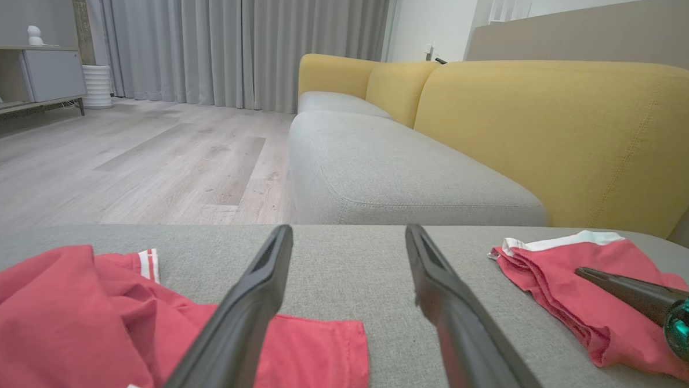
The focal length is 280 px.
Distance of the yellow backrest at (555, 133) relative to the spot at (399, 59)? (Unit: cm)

234

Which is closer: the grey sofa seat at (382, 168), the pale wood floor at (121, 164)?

grey sofa seat

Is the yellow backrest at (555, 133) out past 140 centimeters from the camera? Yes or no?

No

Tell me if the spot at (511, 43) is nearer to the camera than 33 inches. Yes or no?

No

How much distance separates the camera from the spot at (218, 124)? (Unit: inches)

97

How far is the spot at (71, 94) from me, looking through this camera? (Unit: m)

2.04

